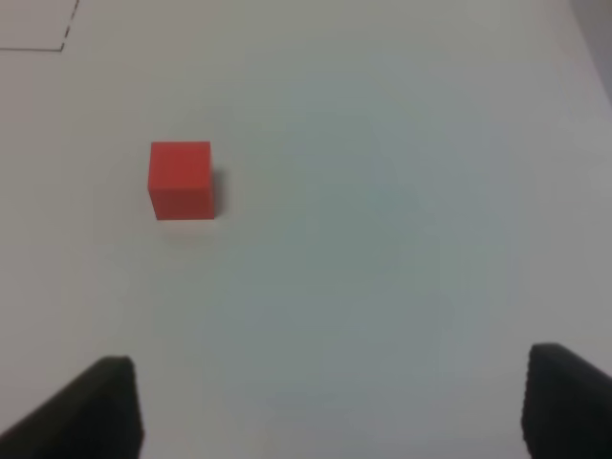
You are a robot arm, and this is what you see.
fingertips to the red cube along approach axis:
28.1 centimetres
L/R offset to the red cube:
left 8.0 centimetres
